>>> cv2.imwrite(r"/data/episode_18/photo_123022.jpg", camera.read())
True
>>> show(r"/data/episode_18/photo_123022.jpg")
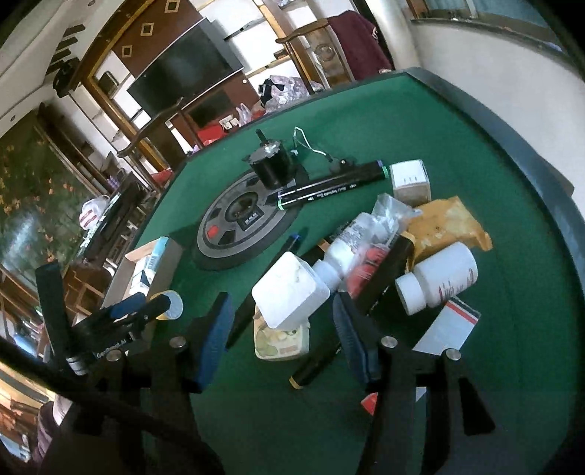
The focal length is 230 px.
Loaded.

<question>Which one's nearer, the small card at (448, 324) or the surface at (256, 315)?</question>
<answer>The small card at (448, 324) is the nearer one.</answer>
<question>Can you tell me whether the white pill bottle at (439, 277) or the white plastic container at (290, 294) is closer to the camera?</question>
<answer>Looks like the white pill bottle.</answer>
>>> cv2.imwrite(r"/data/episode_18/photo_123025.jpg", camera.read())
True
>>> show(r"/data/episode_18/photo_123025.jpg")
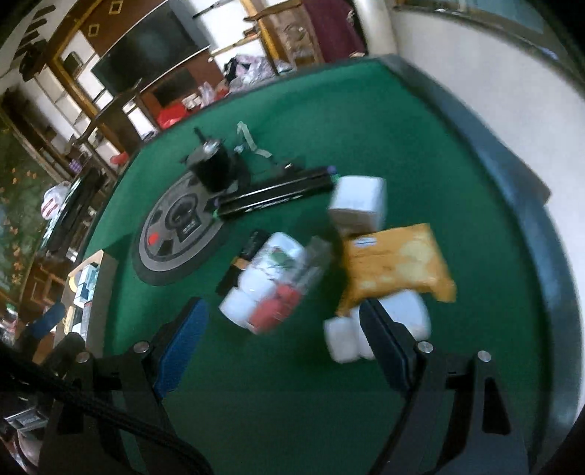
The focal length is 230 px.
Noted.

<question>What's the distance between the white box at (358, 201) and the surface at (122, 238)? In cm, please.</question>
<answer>About 41.0 cm apart.</answer>
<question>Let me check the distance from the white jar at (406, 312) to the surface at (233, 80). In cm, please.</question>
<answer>About 196.4 cm apart.</answer>
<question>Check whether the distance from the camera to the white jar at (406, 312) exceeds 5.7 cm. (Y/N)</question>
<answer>Y</answer>
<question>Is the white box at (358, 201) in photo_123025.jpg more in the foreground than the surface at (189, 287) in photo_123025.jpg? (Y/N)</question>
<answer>Y</answer>
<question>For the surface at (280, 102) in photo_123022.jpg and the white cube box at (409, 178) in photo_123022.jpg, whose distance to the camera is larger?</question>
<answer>The surface at (280, 102) in photo_123022.jpg is further.</answer>
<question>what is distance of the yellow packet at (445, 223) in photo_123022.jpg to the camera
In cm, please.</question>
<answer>Depth: 15.4 cm.</answer>
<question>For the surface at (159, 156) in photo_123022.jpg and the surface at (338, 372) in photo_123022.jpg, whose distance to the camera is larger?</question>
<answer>The surface at (159, 156) in photo_123022.jpg is the more distant one.</answer>
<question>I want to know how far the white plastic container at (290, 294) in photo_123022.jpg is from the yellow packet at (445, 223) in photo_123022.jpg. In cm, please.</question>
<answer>Straight line: 13.6 cm.</answer>
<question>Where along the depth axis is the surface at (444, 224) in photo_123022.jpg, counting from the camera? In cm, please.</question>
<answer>Roughly 15.3 cm.</answer>
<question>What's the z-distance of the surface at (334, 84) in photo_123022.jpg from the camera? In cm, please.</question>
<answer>Maybe 102.1 cm.</answer>
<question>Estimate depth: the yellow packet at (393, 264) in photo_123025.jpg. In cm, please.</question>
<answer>It's roughly 13.6 cm from the lens.</answer>
